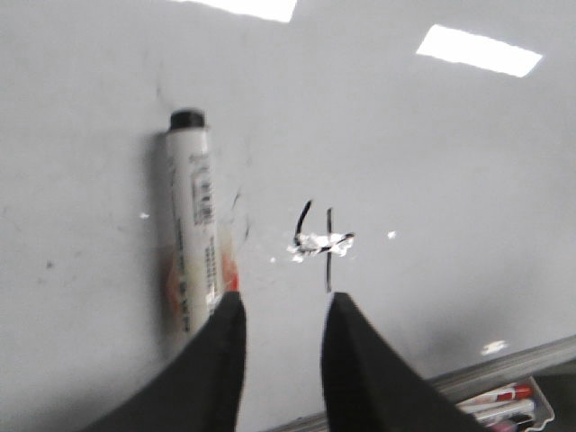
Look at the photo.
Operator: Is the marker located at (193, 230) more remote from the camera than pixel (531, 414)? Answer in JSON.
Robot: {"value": false}
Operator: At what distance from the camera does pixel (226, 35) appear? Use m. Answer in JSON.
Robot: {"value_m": 0.192}
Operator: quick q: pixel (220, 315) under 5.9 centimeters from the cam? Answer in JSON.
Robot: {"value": false}
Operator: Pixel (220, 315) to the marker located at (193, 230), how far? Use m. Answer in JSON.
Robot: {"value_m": 0.076}
